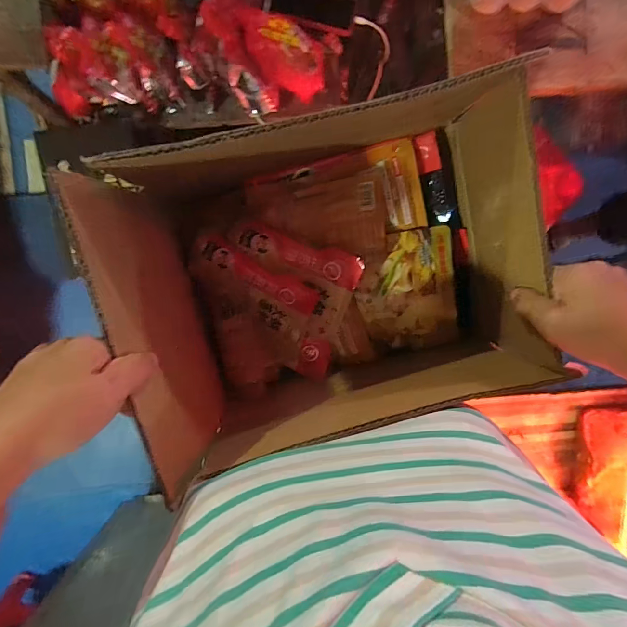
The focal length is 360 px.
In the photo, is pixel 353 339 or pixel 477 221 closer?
pixel 477 221

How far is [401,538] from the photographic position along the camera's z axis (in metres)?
0.199

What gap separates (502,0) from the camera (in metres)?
0.592

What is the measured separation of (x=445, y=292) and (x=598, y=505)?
644mm

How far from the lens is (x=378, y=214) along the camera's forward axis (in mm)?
423

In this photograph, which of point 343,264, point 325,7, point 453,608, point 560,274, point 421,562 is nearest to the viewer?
point 453,608

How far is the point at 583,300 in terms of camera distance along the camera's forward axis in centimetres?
29.0

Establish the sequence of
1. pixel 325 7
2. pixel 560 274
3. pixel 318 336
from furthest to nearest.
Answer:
1. pixel 325 7
2. pixel 318 336
3. pixel 560 274

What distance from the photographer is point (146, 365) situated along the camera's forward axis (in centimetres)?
26.8

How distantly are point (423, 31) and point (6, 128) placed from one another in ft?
5.007

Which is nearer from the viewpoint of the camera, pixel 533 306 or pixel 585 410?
pixel 533 306

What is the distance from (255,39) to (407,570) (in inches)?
27.06

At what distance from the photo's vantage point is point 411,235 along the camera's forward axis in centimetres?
43.5

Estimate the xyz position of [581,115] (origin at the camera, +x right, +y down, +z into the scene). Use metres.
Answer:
(0.966, -0.714, 1.302)

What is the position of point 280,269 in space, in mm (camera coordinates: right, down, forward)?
(-40, -52, 427)

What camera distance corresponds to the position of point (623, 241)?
1096 mm

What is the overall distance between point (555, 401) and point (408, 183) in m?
0.632

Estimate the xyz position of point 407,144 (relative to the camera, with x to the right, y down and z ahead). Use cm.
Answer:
(10.9, -19.5, 41.6)

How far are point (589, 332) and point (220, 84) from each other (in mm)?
705

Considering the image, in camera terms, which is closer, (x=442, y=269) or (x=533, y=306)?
(x=533, y=306)

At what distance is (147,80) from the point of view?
0.609 metres

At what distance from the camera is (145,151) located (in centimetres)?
23.8

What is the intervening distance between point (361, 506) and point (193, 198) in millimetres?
385
